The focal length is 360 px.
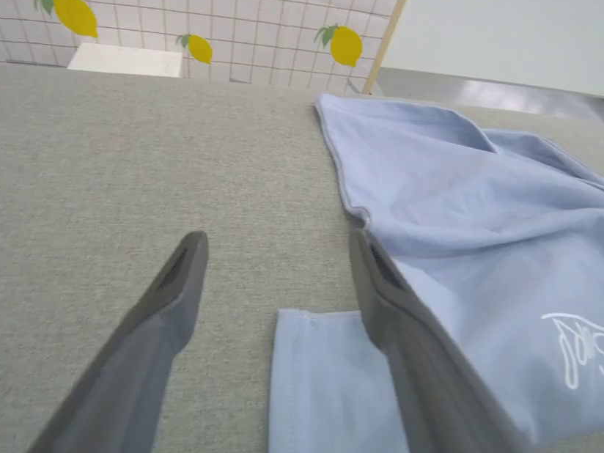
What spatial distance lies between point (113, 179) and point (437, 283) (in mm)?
215

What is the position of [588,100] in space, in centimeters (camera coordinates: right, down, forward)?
(108.0, -47.7, 141.4)

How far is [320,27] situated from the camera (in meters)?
0.790

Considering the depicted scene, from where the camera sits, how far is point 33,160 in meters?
0.225

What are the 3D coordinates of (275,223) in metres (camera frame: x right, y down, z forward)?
(-0.017, -0.002, 0.238)

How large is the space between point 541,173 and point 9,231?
36.9 centimetres

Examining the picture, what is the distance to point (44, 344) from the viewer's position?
0.526ft

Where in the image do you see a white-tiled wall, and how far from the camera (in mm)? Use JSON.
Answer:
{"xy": [250, 18], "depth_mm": 746}

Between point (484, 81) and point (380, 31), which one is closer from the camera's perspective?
point (380, 31)

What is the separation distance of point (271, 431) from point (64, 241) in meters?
0.153

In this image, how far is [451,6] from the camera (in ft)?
3.227

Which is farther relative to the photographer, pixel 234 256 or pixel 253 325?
pixel 234 256

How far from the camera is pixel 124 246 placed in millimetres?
201

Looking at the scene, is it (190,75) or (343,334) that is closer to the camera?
(343,334)

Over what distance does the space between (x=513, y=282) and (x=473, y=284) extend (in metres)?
0.021

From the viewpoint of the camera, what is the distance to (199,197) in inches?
9.31

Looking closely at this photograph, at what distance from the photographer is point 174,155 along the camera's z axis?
0.257 metres

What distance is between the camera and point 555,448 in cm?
19.8
